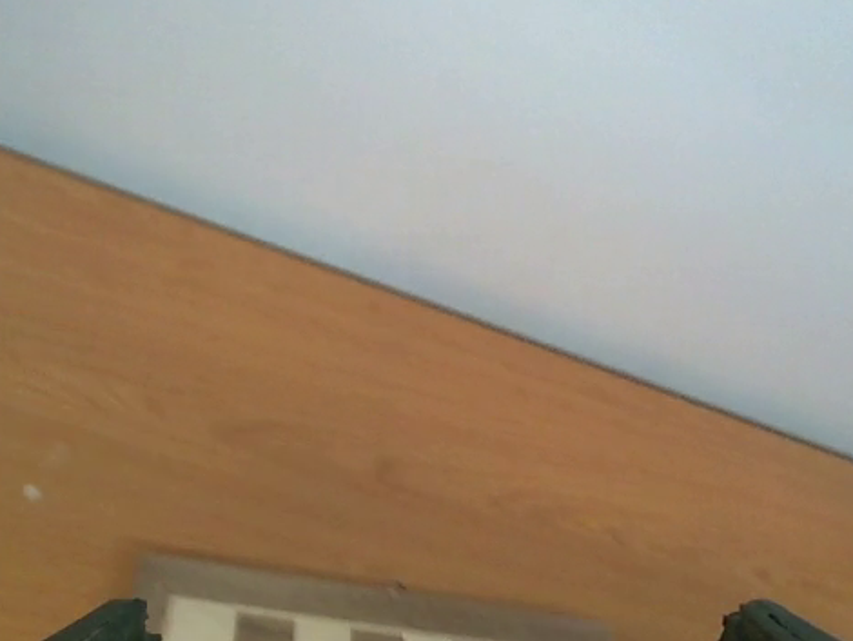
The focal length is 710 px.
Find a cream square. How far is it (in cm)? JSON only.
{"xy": [196, 627], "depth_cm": 34.8}
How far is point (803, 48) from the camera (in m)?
0.500
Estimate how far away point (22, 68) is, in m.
0.523
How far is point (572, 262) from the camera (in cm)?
63.6
